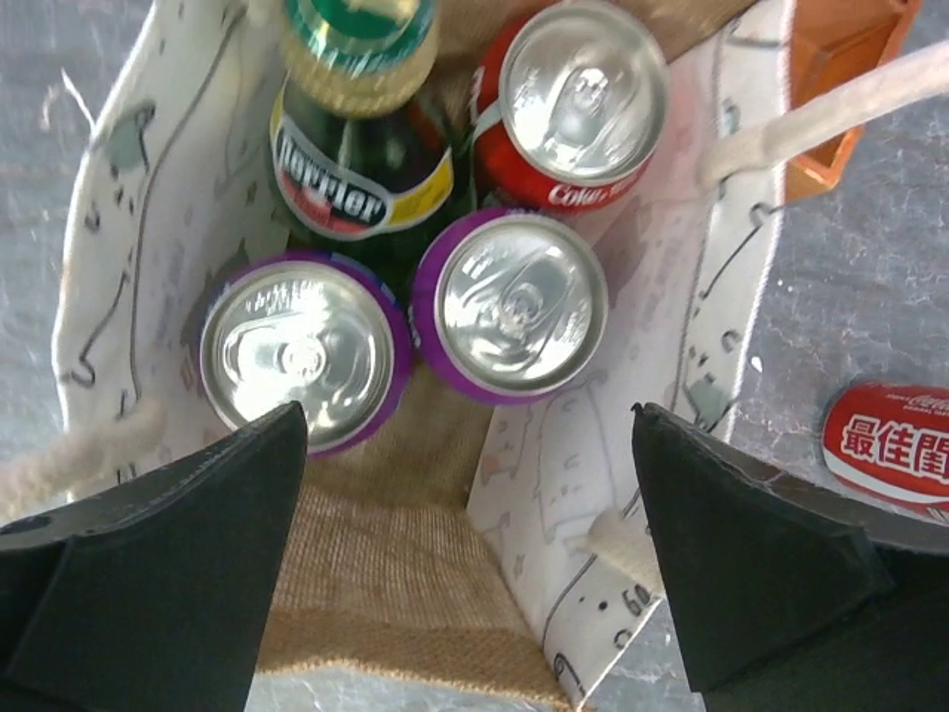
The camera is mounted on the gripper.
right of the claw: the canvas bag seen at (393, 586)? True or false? false
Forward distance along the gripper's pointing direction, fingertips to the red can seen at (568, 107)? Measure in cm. Estimated 8.3 centimeters.
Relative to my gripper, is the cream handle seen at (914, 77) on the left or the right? From what I can see, right.
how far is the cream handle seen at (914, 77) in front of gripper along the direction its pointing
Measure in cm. 3.1 centimeters in the pointing direction.
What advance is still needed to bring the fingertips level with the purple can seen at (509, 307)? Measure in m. 0.041 meters along the approach axis.
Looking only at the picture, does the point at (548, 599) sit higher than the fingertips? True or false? False.
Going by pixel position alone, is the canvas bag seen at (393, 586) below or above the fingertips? The canvas bag seen at (393, 586) appears below the fingertips in the photo.
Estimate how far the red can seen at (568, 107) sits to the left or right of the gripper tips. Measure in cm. 3.0 centimeters right to line up with the red can seen at (568, 107).
